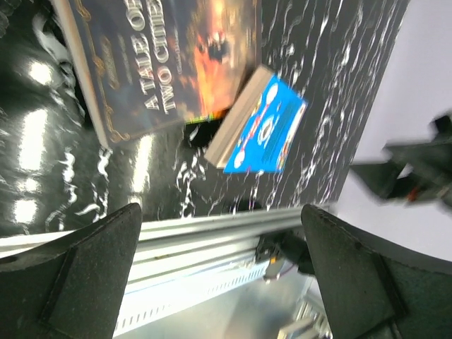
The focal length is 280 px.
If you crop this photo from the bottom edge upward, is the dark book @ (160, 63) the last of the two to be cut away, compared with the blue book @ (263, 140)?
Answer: Yes.
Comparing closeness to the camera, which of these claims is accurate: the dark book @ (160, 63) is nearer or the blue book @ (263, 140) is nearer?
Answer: The dark book is nearer.
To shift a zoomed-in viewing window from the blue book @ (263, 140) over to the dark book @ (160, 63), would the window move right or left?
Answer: Left.
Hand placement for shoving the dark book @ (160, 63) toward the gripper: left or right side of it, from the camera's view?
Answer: Left.
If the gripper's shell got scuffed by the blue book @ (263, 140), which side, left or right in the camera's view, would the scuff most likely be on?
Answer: Right.
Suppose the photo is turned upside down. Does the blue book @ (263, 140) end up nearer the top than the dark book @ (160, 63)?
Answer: Yes.
